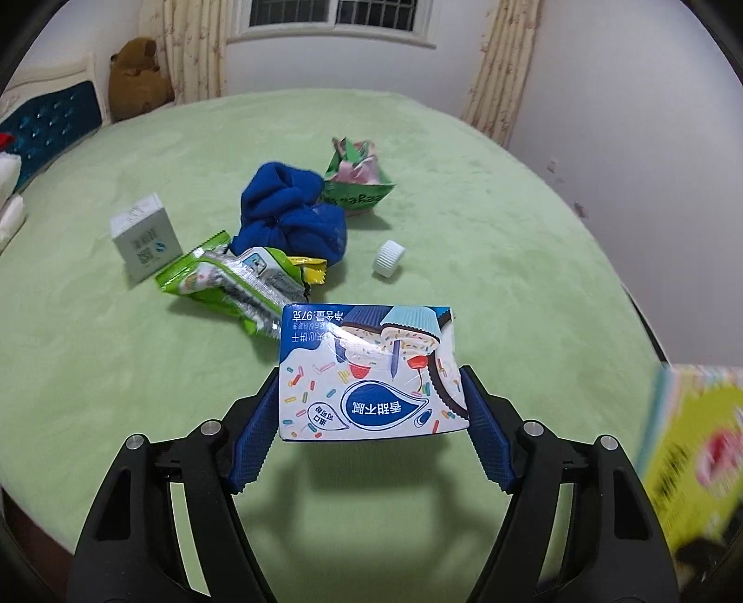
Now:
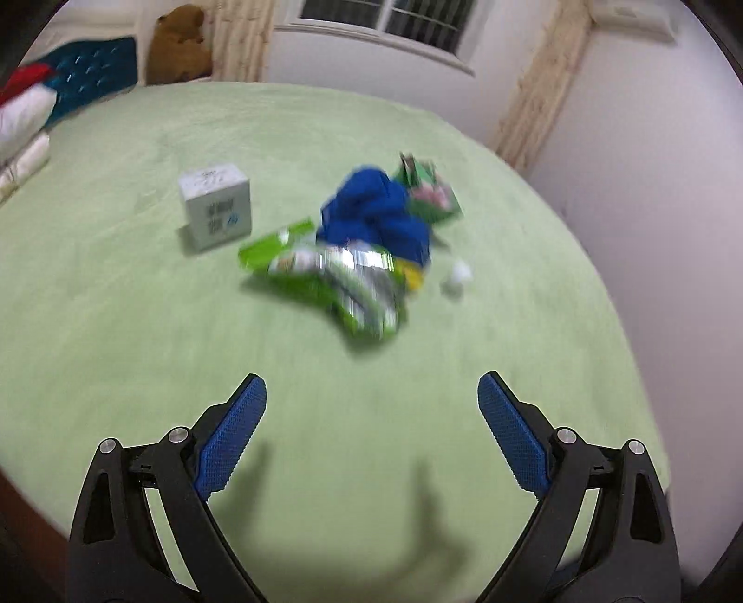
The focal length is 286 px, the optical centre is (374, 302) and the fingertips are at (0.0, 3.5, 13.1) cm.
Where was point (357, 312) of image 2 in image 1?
[259, 317]
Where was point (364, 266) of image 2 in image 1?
[259, 268]
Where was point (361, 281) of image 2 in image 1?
[257, 285]
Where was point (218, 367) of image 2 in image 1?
[145, 389]
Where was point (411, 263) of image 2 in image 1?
[319, 253]
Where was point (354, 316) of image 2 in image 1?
[256, 322]
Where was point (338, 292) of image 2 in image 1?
[238, 300]
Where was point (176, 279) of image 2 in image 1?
[117, 313]
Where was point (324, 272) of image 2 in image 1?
[223, 282]
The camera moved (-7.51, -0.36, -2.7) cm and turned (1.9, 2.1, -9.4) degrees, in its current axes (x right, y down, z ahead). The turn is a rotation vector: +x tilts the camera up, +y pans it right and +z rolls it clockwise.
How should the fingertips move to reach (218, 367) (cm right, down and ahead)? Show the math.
In image 1: (145, 389)
Lens distortion: too large to triangulate
Depth by eye ≈ 17.1 cm
Right of the camera ≈ -10.7 cm
Down from the camera ≈ 4.5 cm
Offset = (right, down, depth) - fingertips = (-10.7, 4.5, 17.1) - (0.0, 3.5, 13.1) = (-10.7, 1.0, 4.0) cm
Between the fingers? no
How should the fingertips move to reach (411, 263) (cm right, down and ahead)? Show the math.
In image 1: (319, 253)
Lens distortion: small
Without the rotation = (319, 253) rotated by (-1.9, -2.1, 9.4) degrees = (316, 253)
Disparity in x = 316 - 411 = -95 px
Pixels from centre = 316 - 374 = -58 px
Depth = (focal length × move right - pixels from centre × move ahead) / disparity = (286 × (-7.51) - (-58) × (-2.7)) / (-95) = (-2147.86 - 156.6) / (-95) = -2304.46 / (-95) = 24.3 cm
Right of the camera = (x - centre x) × depth / focal length = (411 - 374) × 24.3 / 286 = 3.1 cm
Down from the camera = (y - centre y) × depth / focal length = (263 - 302) × 24.3 / 286 = -3.3 cm
Offset = (right, down, depth) - fingertips = (3.1, -3.3, 24.3) - (0.0, 3.5, 13.1) = (3.1, -6.8, 11.2) cm
Between the fingers? no
